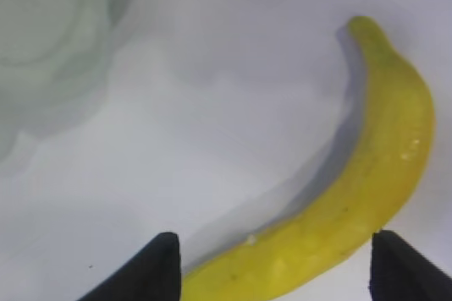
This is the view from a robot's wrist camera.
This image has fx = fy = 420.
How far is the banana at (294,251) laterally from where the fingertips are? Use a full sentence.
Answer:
Centering the tool tip on the banana at (294,251) calls for a sideways translation of 1 cm to the right.
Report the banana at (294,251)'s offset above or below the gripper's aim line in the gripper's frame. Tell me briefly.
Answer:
Go 5 cm down.
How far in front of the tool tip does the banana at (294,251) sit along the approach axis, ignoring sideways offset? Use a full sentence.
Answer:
Ignoring sideways offset, the banana at (294,251) is ahead of the fingertips along the approach axis by 8 cm.
